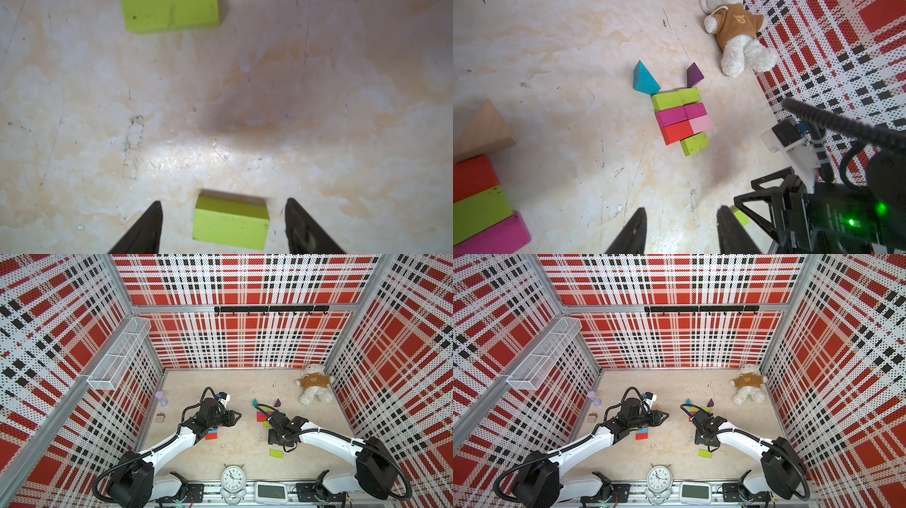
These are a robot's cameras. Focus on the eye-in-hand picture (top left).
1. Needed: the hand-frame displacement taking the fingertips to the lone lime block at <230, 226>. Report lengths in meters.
Right by 0.007 m, down by 0.049 m and forward by 0.025 m.
